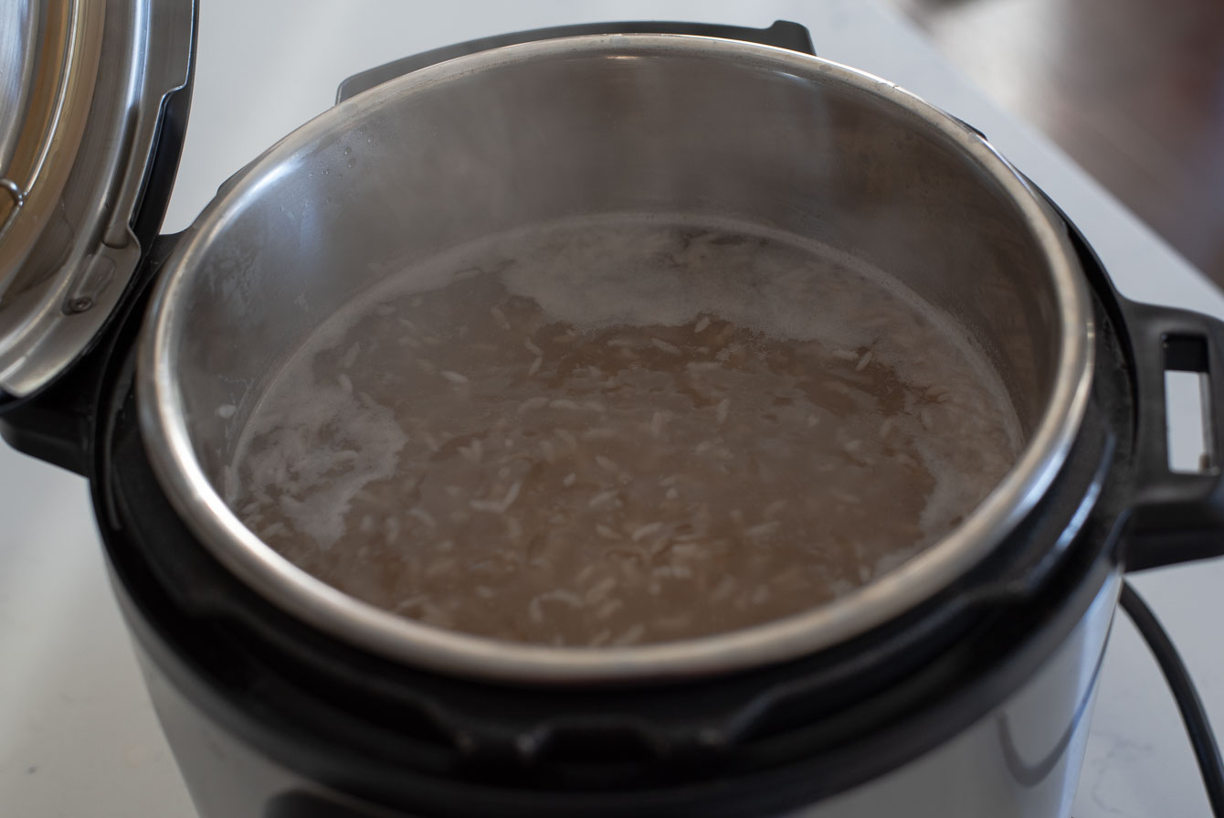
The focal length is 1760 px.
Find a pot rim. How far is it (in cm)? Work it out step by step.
Location: (607, 659)
Endpoints: (152, 446), (1084, 395)
Span in the image = sqrt((1084 - 152)**2 + (446 - 395)**2) = 933 px
Physical span ~ 20.2 cm
Depth = focal length * physical span / span in the image = 1760 * 20.2 / 933 = 38.1 cm
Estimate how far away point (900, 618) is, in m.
0.369
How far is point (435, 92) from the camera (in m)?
0.509
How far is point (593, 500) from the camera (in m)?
0.474
